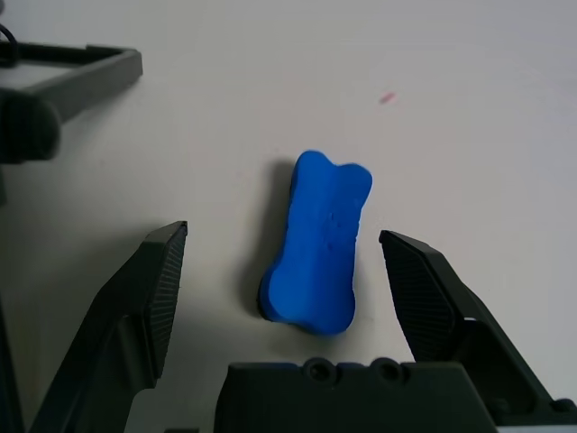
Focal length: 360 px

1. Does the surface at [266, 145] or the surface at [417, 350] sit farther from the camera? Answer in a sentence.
Seen from the camera, of the surface at [266, 145] and the surface at [417, 350] the further one is the surface at [266, 145].
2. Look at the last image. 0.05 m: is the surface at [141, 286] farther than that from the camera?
yes
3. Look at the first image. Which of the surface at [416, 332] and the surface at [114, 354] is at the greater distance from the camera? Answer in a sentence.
Ranking the surface at [416, 332] and the surface at [114, 354] by depth, the farther comes out as the surface at [416, 332].
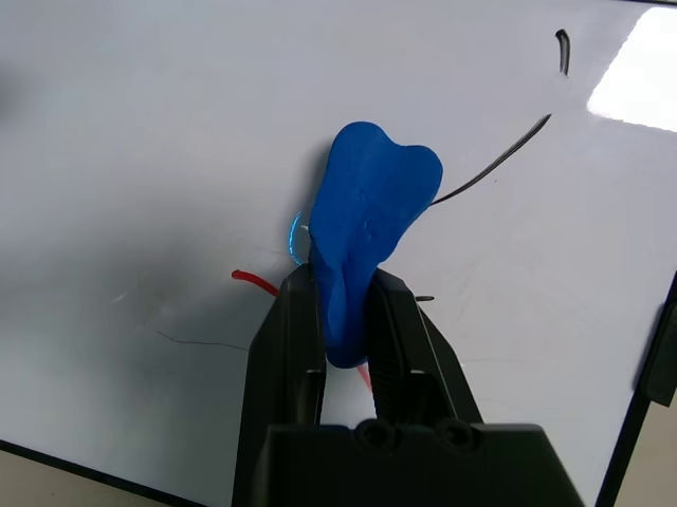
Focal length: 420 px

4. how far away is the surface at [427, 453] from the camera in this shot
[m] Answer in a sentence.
From the viewpoint of this photo, the surface at [427, 453] is 0.061 m away.
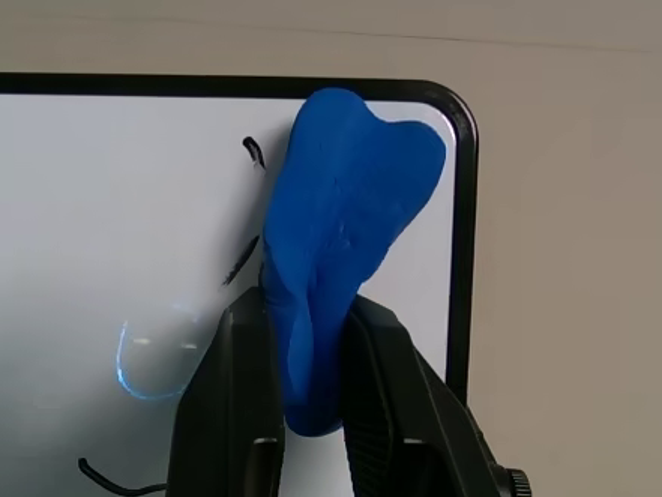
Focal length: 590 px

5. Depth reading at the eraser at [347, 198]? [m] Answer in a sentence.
In camera coordinates, the eraser at [347, 198] has a depth of 0.133 m.
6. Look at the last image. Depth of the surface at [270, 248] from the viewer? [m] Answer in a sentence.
Relative to the camera, the surface at [270, 248] sits at a depth of 0.124 m.
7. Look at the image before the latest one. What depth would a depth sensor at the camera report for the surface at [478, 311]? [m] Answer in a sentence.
In camera coordinates, the surface at [478, 311] has a depth of 0.155 m.
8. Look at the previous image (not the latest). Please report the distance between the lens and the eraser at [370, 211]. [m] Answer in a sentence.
The camera is separated from the eraser at [370, 211] by 0.130 m.
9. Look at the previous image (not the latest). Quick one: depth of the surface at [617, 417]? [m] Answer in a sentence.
The surface at [617, 417] appears at a camera distance of 0.153 m.
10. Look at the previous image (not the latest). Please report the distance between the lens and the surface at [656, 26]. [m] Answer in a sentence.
The camera sees the surface at [656, 26] at a depth of 0.138 m.
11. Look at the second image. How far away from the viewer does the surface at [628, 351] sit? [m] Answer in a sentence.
Along the camera's viewing axis, the surface at [628, 351] is 0.150 m out.
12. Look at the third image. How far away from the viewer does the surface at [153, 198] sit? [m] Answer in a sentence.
The distance between the lens and the surface at [153, 198] is 0.173 m.
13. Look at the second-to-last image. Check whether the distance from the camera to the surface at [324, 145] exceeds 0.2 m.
no
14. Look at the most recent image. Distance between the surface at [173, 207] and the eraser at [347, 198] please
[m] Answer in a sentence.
The distance from the surface at [173, 207] to the eraser at [347, 198] is 0.065 m.
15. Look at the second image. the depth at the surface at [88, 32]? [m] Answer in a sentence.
The camera is separated from the surface at [88, 32] by 0.162 m.
